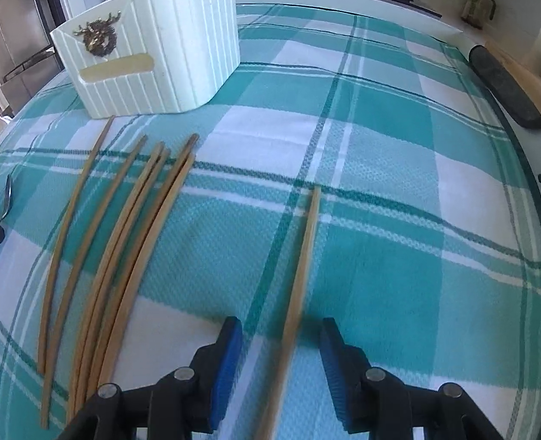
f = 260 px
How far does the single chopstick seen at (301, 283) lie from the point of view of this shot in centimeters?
Roughly 13.0cm.
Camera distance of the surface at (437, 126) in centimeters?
Roughly 20.3cm.
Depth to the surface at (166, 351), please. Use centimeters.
Roughly 11.2cm.
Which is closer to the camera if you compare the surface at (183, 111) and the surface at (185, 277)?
The surface at (185, 277).
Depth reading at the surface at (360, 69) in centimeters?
Roughly 25.9cm.
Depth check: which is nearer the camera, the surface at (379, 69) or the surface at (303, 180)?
The surface at (303, 180).
